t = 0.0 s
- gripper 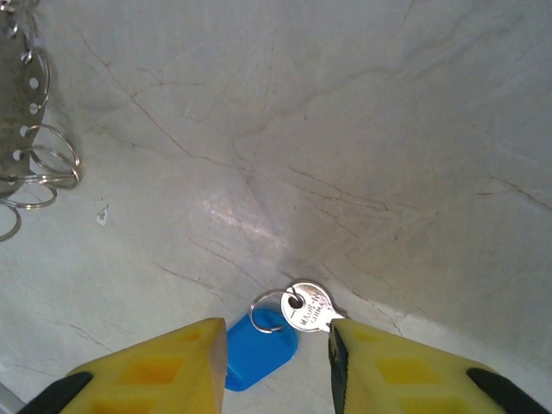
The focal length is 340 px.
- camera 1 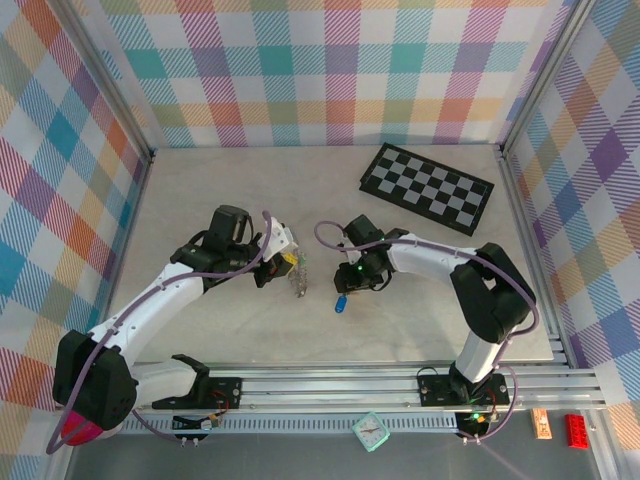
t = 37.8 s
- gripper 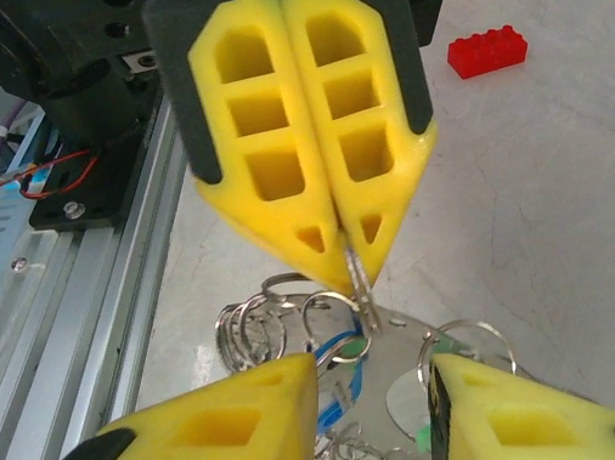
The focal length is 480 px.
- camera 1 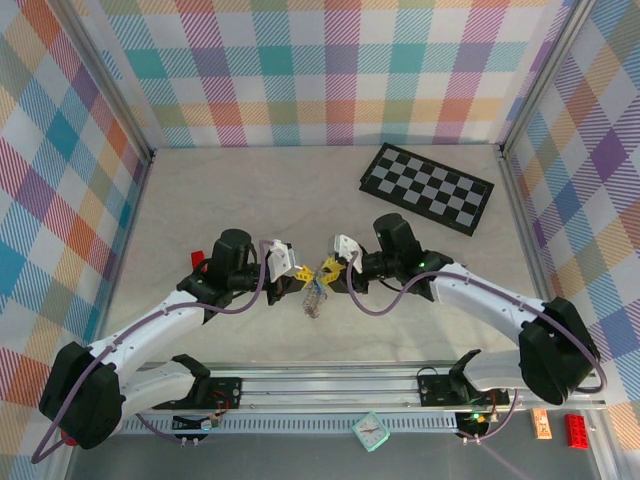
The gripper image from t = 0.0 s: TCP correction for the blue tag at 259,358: left 0.6 centimetres; down 3.2 centimetres
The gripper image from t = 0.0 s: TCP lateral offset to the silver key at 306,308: right 1.0 centimetres
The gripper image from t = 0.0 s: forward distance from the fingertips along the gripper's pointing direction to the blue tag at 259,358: 2.0 centimetres
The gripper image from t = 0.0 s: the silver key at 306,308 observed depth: 11.3 centimetres
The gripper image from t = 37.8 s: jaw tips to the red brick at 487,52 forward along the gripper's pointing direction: 36.4 centimetres
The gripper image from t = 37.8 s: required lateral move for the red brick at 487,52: right
